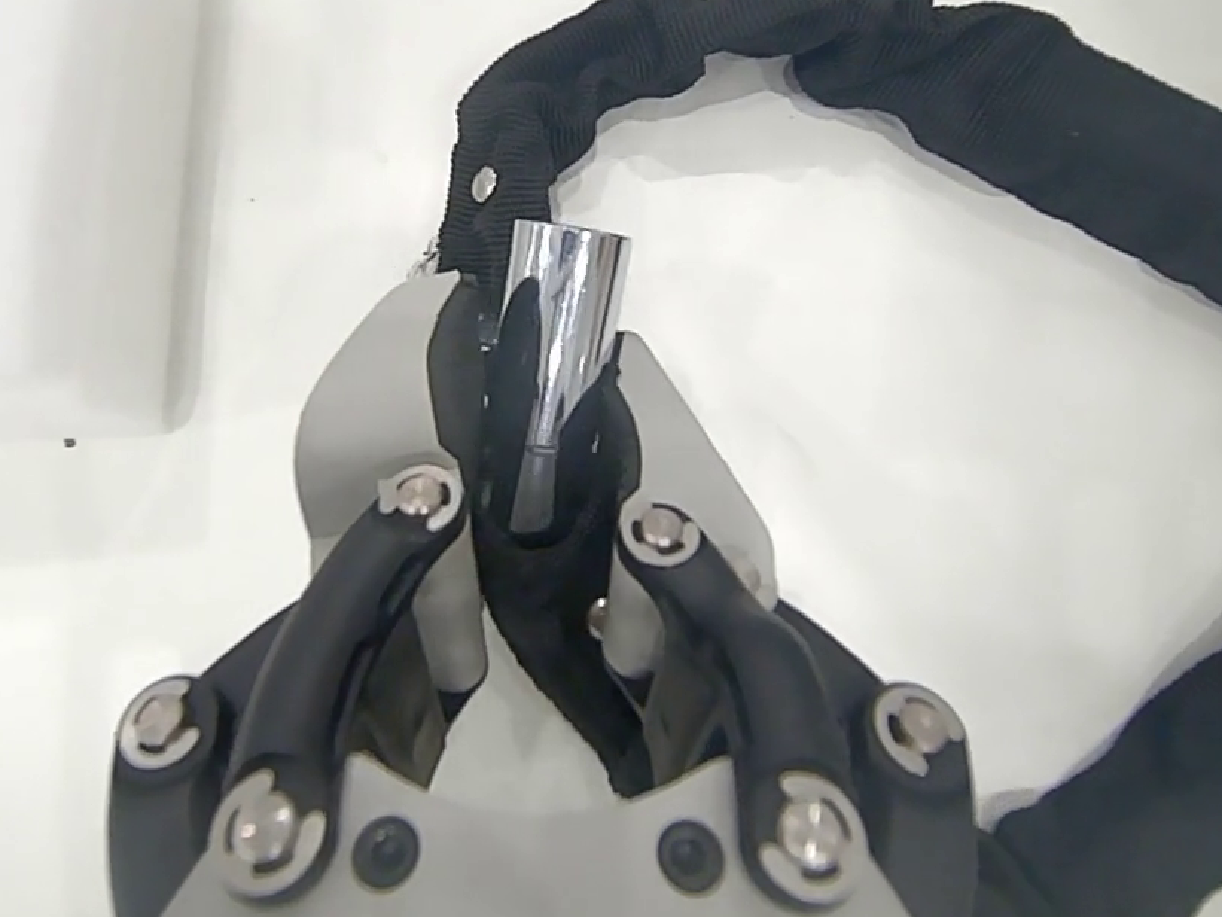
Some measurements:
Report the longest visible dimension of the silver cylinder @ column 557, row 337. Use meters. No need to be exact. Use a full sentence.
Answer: The longest measurement of the silver cylinder @ column 557, row 337 is around 0.05 meters.
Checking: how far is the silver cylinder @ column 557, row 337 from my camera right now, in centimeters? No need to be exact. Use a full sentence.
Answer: The silver cylinder @ column 557, row 337 is at a depth of 11 centimeters.
